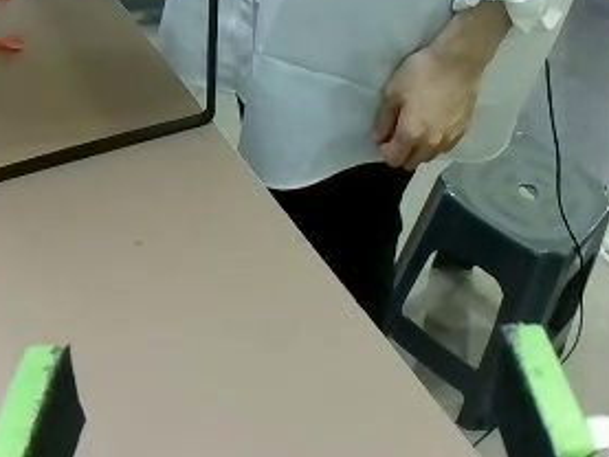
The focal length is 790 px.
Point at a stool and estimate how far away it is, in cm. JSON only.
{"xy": [489, 216], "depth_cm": 123.2}
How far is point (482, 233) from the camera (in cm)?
124.1
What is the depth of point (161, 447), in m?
0.376
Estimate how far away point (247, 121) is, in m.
0.783
